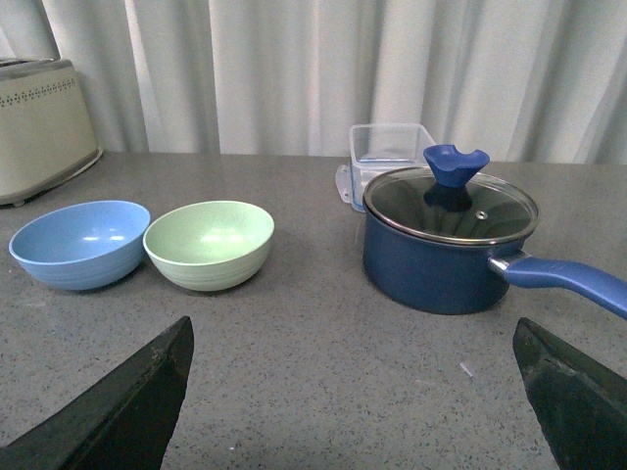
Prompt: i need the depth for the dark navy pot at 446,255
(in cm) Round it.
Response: 34 centimeters.

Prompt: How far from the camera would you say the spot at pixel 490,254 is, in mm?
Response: 332 millimeters.

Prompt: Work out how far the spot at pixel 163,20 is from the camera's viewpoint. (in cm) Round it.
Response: 66 centimeters.

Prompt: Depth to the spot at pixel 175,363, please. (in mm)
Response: 88 millimeters.

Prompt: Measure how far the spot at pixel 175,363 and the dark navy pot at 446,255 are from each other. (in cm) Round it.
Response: 29 centimeters.

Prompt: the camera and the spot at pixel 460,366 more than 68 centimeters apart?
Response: No.

